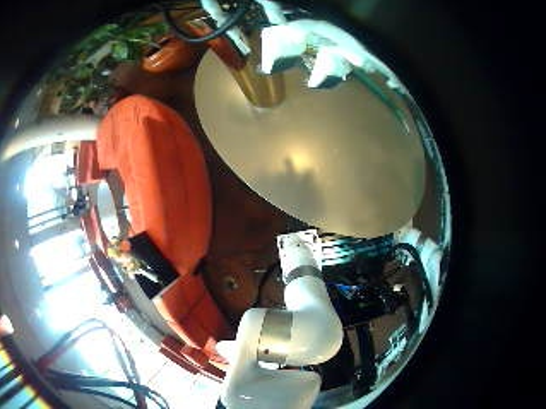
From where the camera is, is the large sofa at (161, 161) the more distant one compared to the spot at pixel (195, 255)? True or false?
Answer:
false
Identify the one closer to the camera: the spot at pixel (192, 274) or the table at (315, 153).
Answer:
the table at (315, 153)
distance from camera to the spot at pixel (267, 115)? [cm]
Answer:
30.5 centimetres
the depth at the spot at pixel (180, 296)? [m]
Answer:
0.779 metres
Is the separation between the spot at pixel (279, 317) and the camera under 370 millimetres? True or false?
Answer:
true
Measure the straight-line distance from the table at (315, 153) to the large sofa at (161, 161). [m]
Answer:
0.716 metres
